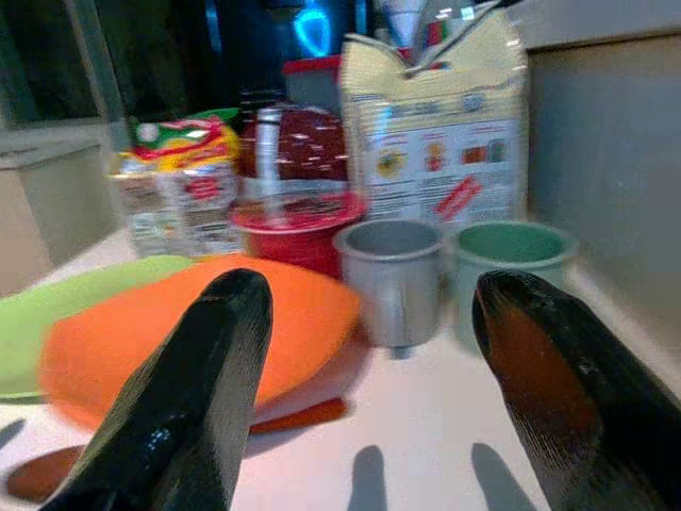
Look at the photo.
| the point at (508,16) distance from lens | 14 inches |
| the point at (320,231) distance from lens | 14 inches |
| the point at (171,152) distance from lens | 20 inches |
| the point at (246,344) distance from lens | 3 inches |
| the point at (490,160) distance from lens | 14 inches |
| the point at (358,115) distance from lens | 14 inches |
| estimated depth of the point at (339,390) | 11 inches |
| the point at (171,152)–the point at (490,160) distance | 14 inches |
